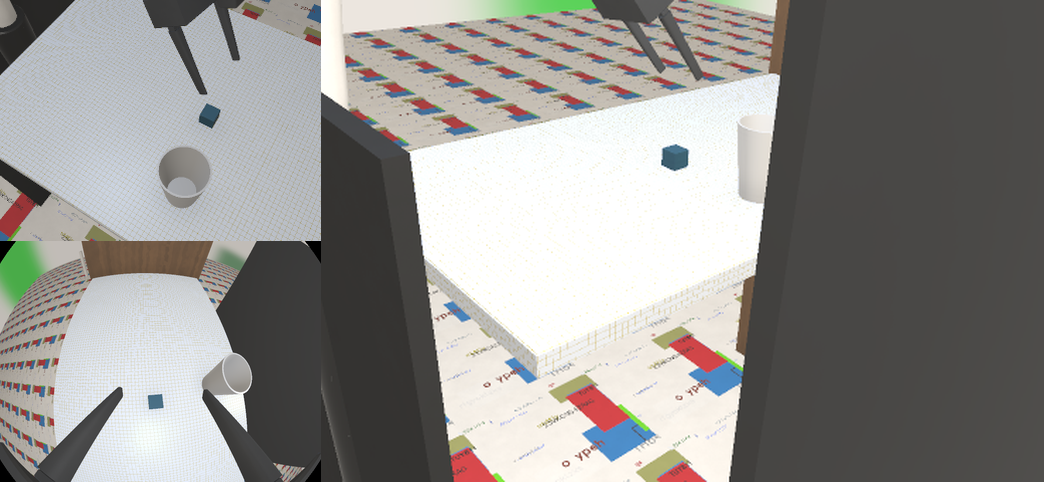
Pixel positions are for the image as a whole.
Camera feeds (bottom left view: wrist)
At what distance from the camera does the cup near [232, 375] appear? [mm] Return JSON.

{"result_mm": 232}

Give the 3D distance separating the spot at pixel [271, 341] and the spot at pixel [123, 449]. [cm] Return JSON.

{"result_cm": 64.7}

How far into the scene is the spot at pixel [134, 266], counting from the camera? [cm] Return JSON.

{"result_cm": 40.2}

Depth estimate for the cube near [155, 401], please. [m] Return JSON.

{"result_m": 0.221}

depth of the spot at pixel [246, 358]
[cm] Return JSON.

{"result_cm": 50.5}

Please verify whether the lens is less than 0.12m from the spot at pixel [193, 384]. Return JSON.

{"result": false}

